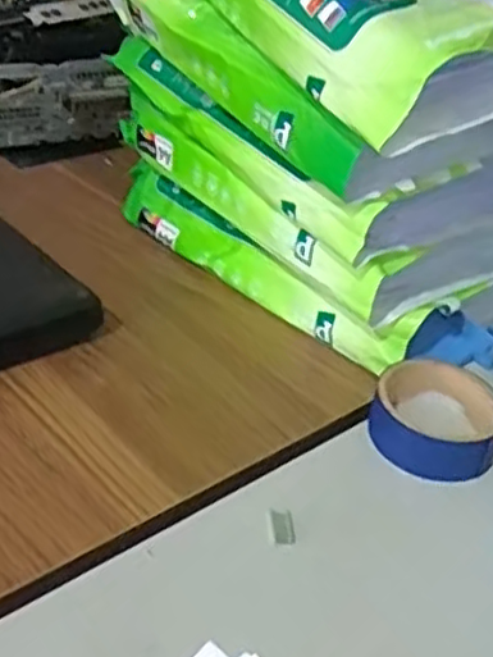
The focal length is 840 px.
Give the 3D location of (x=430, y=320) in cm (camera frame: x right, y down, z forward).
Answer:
(14.1, -0.6, 65.5)

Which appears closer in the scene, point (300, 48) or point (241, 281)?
point (300, 48)

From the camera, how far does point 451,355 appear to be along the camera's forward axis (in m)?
0.664

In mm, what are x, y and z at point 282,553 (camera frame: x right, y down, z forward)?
(20, 127, 482)

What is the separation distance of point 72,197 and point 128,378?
486 millimetres

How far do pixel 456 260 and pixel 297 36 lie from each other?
0.233 meters

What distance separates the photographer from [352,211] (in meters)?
0.568

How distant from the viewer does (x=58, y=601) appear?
43.9 centimetres

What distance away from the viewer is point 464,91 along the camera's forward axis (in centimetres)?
56.5

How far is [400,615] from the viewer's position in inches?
17.68

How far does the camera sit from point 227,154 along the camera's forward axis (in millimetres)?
687

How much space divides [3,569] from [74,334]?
211 millimetres

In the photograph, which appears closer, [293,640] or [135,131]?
[293,640]

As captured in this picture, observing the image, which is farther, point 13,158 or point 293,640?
point 13,158

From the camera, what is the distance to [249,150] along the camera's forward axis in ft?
2.191

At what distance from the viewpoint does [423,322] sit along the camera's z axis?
63.4 centimetres

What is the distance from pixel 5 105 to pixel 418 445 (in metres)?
0.679

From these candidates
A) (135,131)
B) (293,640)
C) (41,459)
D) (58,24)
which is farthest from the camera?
(58,24)

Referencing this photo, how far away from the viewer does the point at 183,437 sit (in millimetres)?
595

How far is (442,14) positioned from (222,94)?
7.81 inches

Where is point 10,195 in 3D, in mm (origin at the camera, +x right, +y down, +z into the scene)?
(-286, -162, 1004)

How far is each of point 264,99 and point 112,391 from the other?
238 millimetres

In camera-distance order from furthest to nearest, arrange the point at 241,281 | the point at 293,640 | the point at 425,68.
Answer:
the point at 241,281 → the point at 425,68 → the point at 293,640
